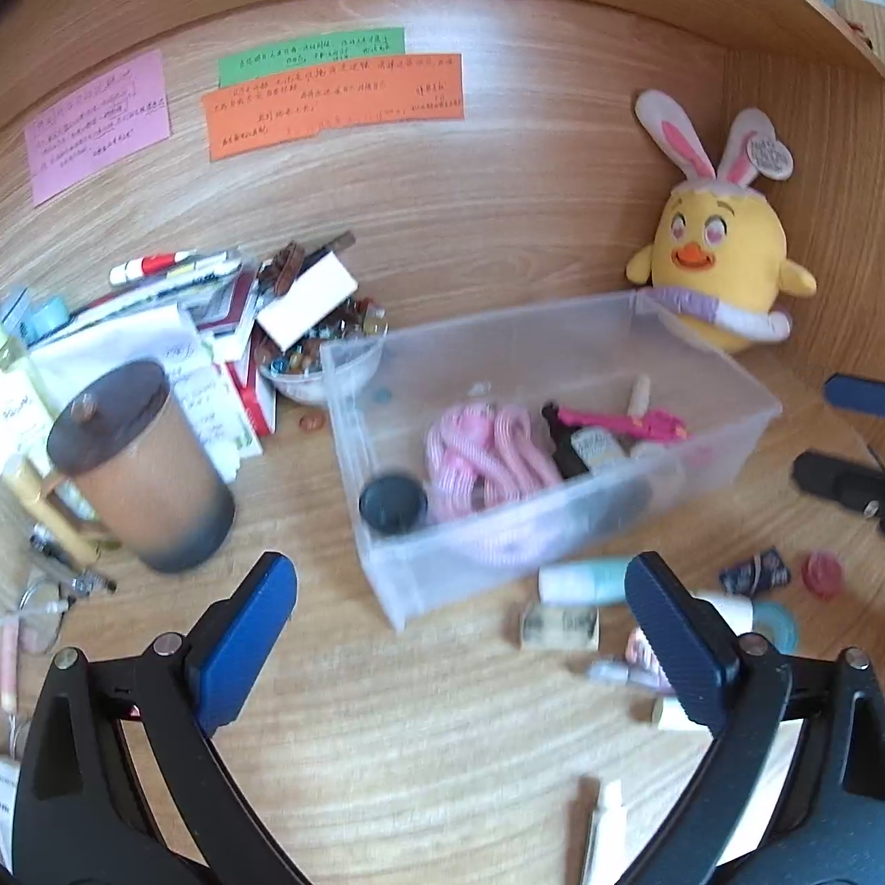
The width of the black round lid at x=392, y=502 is 25 millimeters.
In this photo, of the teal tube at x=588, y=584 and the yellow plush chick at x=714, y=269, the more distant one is the yellow plush chick.
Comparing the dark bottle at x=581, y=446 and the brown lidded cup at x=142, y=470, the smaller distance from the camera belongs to the brown lidded cup.
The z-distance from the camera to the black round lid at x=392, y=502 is 150 millimeters.
